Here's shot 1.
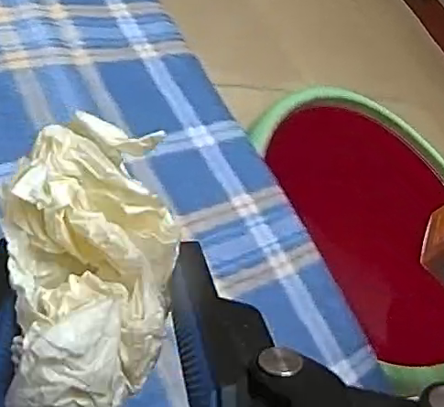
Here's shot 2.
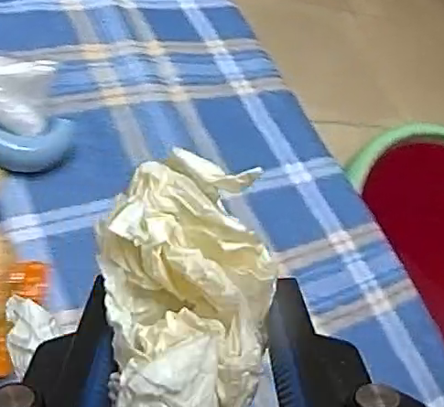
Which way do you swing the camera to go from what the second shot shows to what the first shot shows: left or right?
right
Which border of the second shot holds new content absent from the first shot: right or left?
left
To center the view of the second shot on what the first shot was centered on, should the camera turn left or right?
right
